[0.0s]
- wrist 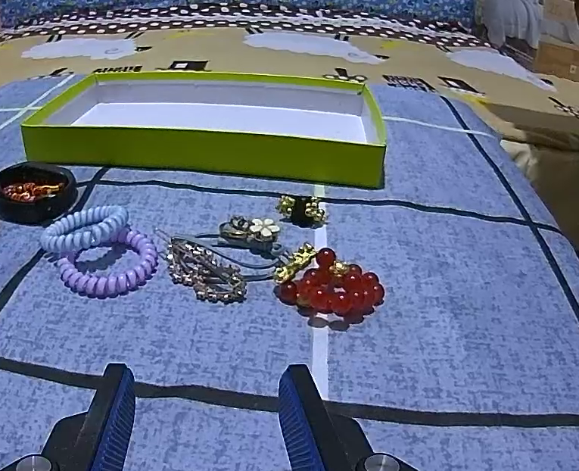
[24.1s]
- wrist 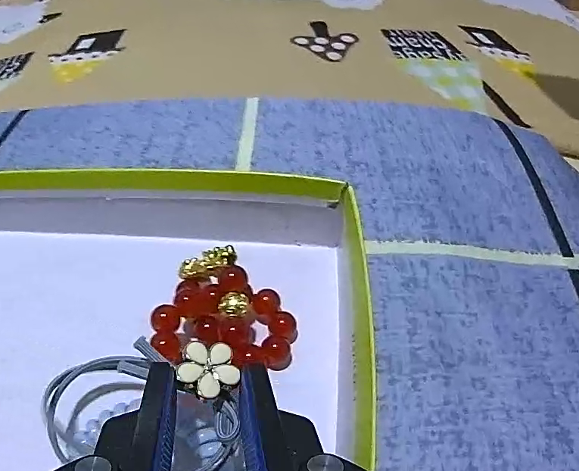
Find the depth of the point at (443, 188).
roughly 21.9 cm
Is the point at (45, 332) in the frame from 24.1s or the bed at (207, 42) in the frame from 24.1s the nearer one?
the point at (45, 332) in the frame from 24.1s
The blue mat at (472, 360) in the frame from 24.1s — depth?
roughly 15.5 cm
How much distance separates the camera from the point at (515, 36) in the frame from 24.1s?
roughly 60.6 cm
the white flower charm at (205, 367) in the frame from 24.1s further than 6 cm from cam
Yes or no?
yes
